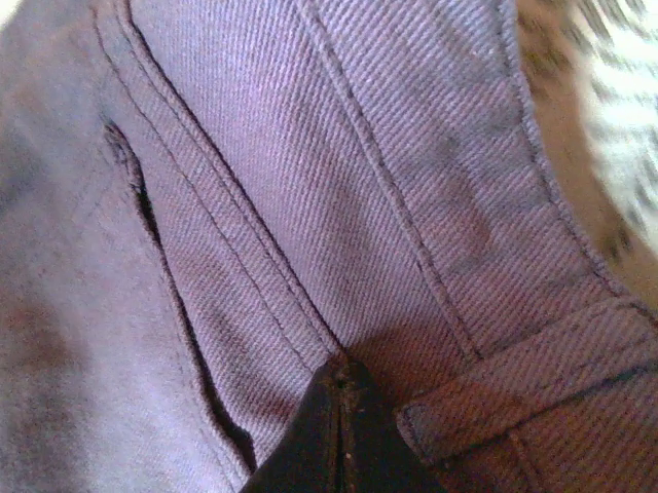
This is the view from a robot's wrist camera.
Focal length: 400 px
1. Estimate the distance from the camera to the spot at pixel column 118, row 414. I need it in centimeters.
14.1 cm
2. camera to the spot at pixel column 619, row 327 distance pls
I need it in centimeters.
7.0 cm
3. What's the distance to the spot at pixel column 311, row 368 from the camera position? I need it in centimeters.
9.5 cm
